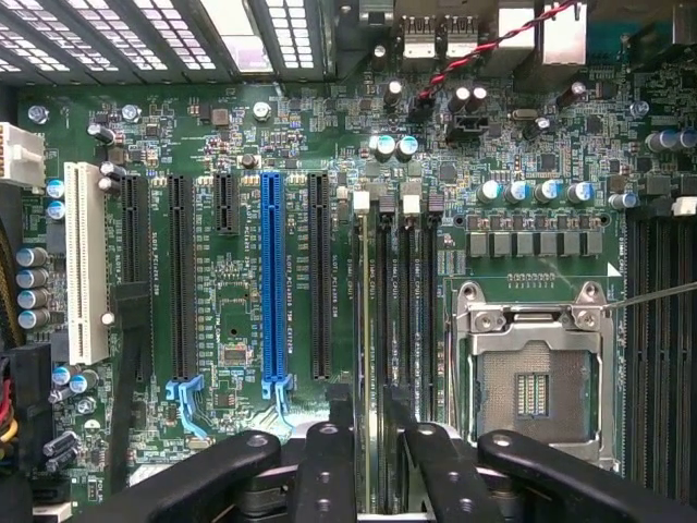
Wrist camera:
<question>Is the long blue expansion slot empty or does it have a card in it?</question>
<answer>Empty</answer>
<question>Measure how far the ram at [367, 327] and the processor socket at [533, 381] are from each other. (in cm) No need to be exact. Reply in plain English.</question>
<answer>Looks like 8cm.</answer>
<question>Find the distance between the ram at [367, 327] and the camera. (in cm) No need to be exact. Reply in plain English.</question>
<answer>Close to 19cm.</answer>
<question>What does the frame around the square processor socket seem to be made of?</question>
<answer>It seems to be made of silver-coloured metal.</answer>
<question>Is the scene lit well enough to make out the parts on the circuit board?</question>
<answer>Yes, the scene is bright enough to see the slots, capacitors and other parts clearly.</answer>
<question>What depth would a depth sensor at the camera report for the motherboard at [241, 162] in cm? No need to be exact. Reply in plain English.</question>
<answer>About 19cm.</answer>
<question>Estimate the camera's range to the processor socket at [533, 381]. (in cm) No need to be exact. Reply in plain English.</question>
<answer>About 19cm from the camera.</answer>
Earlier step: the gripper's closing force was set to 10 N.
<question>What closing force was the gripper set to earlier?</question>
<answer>The gripper's closing force was set to 10 N.</answer>
